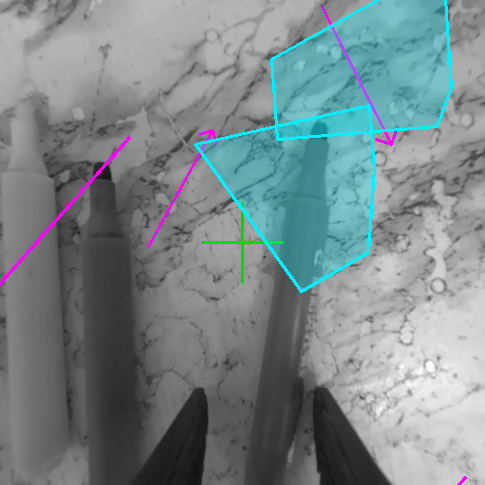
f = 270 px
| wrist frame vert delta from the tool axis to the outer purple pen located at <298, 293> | up 0.037 meters |
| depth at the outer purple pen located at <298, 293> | 0.086 meters |
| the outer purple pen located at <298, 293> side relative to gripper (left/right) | right |
